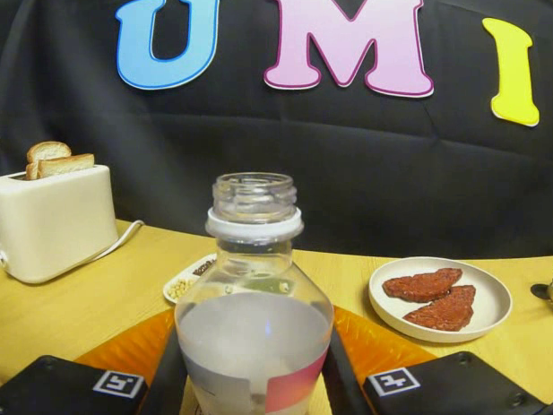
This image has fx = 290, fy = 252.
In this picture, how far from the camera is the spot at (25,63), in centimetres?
60.0 cm
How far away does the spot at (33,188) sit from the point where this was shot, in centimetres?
27.7 cm
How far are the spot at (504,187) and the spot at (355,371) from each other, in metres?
0.666 m
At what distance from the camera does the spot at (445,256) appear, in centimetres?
58.7 cm
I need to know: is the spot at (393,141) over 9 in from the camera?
Yes
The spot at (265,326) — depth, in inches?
3.6 in
